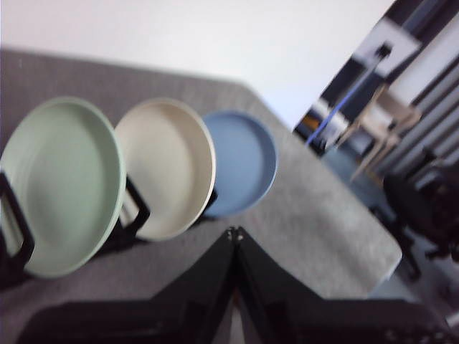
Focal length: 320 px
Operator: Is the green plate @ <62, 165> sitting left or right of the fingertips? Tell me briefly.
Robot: The green plate @ <62, 165> is positioned to the gripper's left.
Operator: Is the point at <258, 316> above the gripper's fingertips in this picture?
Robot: No.
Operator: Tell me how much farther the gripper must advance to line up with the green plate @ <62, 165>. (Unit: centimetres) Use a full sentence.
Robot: Only counting the approach direction, the green plate @ <62, 165> is forward of the fingertip plane by 26.2 cm.
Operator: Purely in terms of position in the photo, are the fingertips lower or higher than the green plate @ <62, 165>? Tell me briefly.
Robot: In the photo, the fingertips appear lower than the green plate @ <62, 165>.
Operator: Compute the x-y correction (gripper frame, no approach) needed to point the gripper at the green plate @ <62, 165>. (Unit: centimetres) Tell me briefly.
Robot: Go 21.0 cm to the left and 5.9 cm down.
